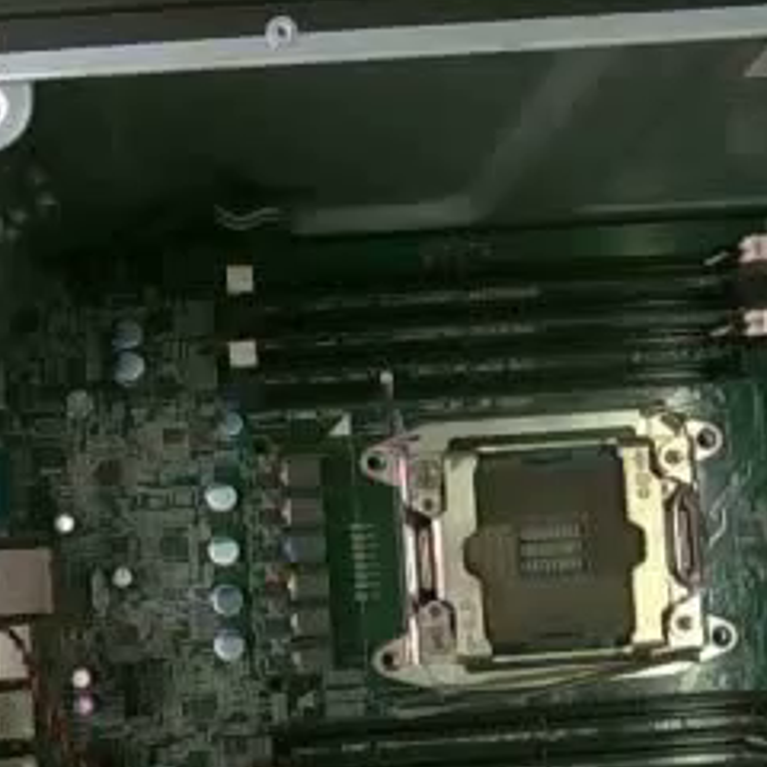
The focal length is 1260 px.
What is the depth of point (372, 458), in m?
0.36
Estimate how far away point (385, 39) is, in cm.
21.2
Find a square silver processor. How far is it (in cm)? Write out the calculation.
Location: (551, 522)
Edges: (407, 559), (700, 539)
Apparent size = √((700 − 407)² + (559 − 539)²) = 294 px
Physical size ≈ 8.3 cm
Depth = focal length × physical size / apparent size = 1260 × 8.3 / 294 = 35.6 cm
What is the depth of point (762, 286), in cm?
34.4
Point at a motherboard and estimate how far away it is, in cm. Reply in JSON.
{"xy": [480, 618], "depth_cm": 35.1}
